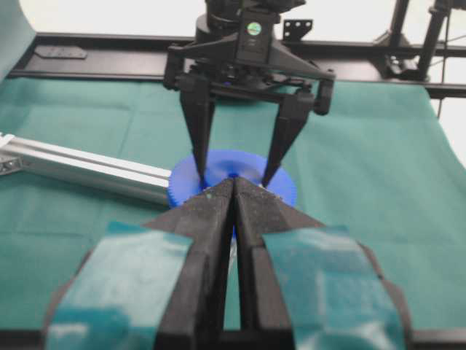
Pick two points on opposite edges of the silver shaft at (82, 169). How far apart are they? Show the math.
Actual size ≈ 3.3 cm
Opposite edges: (80, 184), (86, 152)
Size in pixels = √((86 − 80)² + (184 − 152)²) = 33 px
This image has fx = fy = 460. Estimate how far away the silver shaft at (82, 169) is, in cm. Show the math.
Depth = focal length × actual size ÷ size in pixels = 460 × 3.3 ÷ 33 = 46.0 cm
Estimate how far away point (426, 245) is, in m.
0.45
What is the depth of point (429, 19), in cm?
75.5
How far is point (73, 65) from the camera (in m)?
0.70
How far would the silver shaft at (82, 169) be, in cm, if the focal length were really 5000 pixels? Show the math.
Depth = focal length × actual size ÷ size in pixels = 5000 × 3.3 ÷ 33 = 500.0 cm
